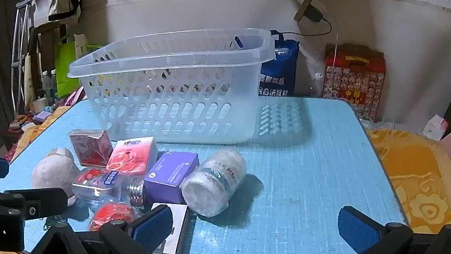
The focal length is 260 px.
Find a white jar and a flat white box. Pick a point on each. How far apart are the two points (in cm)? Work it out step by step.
White jar: pixel (214, 187), depth ≈ 21.2 cm
Flat white box: pixel (179, 236), depth ≈ 20.3 cm
Gap in the image plane ≈ 5.1 cm
Depth gap = 21.2 − 20.3 = 0.9 cm
Straight-line distance = √(gap in the image plane² + depth gap²) = √(5.1² + 0.9²) = 5.2 cm
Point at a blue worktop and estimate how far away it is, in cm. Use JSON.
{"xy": [312, 157], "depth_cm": 32.0}
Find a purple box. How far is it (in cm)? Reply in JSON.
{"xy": [172, 173], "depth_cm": 23.5}
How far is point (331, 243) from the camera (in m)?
0.212
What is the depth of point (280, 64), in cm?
90.6
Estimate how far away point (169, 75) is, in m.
0.276
